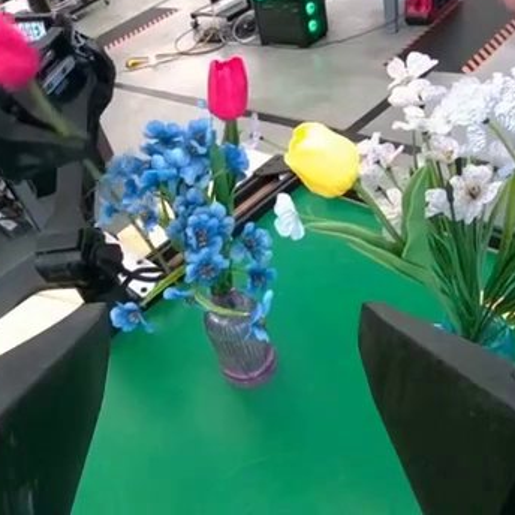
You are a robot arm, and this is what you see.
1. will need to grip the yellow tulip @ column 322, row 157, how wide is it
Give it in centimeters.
4.5 centimeters
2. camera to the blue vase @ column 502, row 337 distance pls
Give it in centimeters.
36.4 centimeters
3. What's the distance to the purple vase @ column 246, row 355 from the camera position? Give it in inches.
19.6 inches
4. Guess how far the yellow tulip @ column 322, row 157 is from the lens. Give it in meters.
0.278 meters
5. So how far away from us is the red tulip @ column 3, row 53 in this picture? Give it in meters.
0.294 meters
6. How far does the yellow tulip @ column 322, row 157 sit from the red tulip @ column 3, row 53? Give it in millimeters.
202 millimeters
